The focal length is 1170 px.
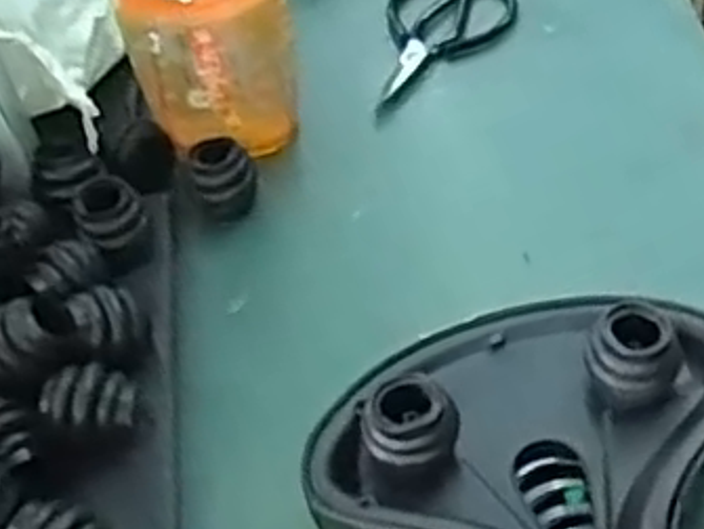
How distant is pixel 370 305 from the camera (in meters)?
0.765

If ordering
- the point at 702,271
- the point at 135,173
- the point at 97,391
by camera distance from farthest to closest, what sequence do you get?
the point at 135,173, the point at 702,271, the point at 97,391

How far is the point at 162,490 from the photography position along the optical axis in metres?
0.663

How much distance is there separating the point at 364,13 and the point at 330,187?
0.199 metres

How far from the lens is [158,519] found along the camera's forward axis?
65.2 centimetres

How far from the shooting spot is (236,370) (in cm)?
73.7

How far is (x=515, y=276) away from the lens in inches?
30.28

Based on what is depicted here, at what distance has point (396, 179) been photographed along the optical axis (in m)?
0.827

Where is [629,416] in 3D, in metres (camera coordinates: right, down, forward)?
(0.149, 0.082, 0.617)

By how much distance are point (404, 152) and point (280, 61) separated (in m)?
0.108

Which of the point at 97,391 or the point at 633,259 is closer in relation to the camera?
the point at 97,391

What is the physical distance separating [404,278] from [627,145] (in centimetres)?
19.7

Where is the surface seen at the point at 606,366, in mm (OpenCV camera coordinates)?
(133, 53, 601)

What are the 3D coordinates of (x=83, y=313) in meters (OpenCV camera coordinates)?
(-0.156, 0.029, 0.699)

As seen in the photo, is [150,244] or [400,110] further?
[400,110]

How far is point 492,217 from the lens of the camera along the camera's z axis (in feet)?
2.621

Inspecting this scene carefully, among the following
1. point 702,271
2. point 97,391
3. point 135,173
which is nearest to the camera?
point 97,391

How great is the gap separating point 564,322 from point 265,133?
29.6cm

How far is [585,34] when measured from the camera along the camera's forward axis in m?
0.926

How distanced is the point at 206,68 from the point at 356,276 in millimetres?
177

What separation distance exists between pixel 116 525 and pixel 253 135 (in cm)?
31.6

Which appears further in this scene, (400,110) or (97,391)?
(400,110)

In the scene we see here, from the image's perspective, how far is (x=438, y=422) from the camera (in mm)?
573
